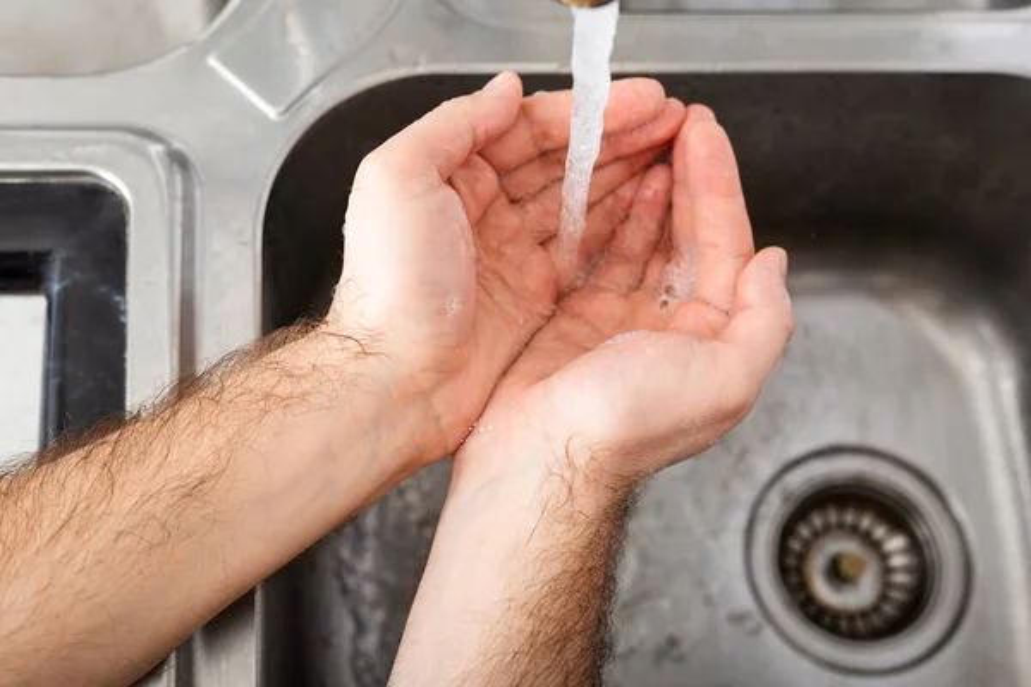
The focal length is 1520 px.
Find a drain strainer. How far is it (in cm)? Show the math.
Position in the image: (858, 560)
Edge pixels: (780, 474), (935, 650)
Size in pixels = √((935 - 780)² + (650 - 474)²) = 235 px
Real size ≈ 11.5 cm
Distance = focal length · real size / size in pixels = 1520 · 11.5 / 235 = 74.4 cm
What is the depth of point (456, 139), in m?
0.630
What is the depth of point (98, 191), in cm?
64.9
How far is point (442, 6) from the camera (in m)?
0.675
